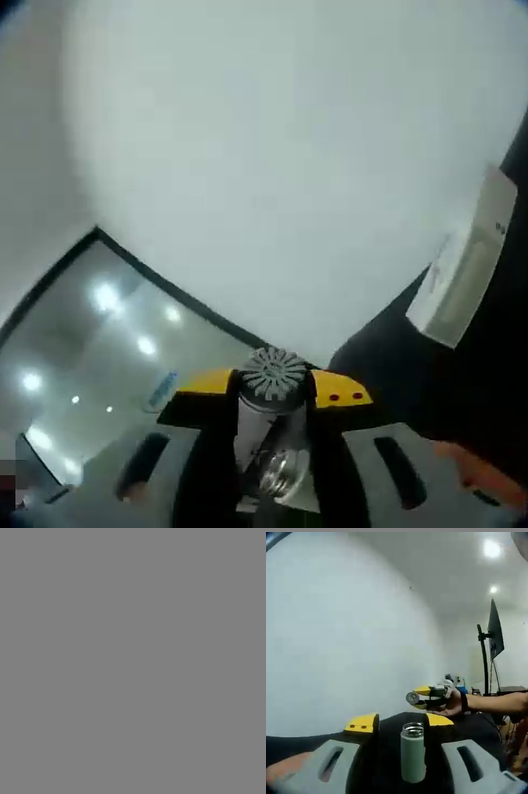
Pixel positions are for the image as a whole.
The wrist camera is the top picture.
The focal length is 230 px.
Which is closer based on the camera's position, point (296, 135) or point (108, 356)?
point (296, 135)

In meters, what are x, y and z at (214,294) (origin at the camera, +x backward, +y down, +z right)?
(-0.946, 0.130, -0.204)

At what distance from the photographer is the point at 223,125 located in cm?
44.4

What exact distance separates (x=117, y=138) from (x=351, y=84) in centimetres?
78.6

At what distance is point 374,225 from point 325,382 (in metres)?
0.410

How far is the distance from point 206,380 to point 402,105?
0.423 m

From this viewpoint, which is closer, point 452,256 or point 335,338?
point 452,256

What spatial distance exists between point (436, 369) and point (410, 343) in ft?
0.365

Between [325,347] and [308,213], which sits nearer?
[308,213]

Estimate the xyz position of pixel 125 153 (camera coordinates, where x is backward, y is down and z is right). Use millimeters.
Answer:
(-658, -394, -501)

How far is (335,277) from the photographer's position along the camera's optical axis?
1.877 ft

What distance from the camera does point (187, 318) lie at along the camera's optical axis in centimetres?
105.4

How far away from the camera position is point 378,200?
0.391 m

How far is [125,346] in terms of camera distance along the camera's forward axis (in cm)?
89.4

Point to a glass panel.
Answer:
[91, 352]

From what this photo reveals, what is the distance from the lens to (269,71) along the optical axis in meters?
0.320

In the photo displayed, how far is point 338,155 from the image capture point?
0.377 metres

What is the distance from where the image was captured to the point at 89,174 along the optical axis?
892 mm
